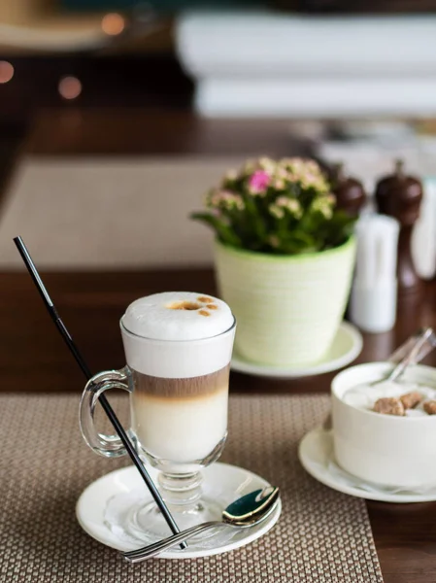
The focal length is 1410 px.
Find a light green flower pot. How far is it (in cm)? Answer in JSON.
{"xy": [285, 301], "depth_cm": 123.2}
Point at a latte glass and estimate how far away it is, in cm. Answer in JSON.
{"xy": [169, 417], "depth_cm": 93.9}
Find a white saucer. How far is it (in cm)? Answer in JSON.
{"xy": [212, 488], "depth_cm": 99.8}
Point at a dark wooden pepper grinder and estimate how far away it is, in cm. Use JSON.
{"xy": [407, 214], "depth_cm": 141.4}
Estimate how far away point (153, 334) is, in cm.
91.3
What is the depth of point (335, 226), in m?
1.25
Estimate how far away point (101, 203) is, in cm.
183.6
